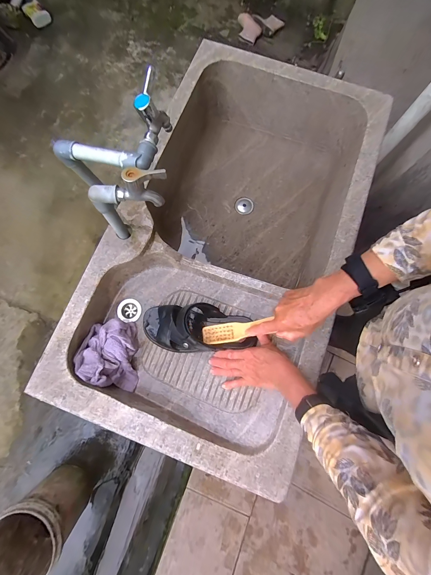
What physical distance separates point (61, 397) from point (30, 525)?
148.6cm

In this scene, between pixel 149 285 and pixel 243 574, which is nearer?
pixel 149 285

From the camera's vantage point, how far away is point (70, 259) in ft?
5.274

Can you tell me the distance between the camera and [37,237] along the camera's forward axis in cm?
160.7

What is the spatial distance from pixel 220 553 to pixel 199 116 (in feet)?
5.741

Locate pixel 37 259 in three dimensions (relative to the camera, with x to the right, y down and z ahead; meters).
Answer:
(-1.155, -0.189, 1.576)

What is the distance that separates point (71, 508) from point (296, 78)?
1953 mm

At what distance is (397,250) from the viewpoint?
351mm

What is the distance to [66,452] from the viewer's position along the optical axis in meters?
1.500

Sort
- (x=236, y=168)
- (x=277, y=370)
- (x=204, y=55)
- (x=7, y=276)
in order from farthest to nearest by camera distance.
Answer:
1. (x=7, y=276)
2. (x=236, y=168)
3. (x=204, y=55)
4. (x=277, y=370)

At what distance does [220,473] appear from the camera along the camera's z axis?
19.17 inches

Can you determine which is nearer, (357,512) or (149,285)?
(357,512)

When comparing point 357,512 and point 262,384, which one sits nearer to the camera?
point 357,512

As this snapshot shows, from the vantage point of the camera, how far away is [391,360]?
0.303 metres

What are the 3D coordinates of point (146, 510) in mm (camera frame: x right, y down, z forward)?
(-398, 1273, 1484)

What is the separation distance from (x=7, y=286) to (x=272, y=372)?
1.817 m

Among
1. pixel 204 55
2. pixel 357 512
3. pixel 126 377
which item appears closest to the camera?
pixel 357 512

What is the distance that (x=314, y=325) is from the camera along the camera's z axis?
0.422m

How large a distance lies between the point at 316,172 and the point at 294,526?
1.465m

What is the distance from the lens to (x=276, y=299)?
0.568 meters

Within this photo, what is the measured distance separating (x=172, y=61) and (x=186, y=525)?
3061mm

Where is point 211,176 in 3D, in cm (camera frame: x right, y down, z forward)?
(-1.3, -37.4, 80.5)

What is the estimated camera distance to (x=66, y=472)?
136.3 cm
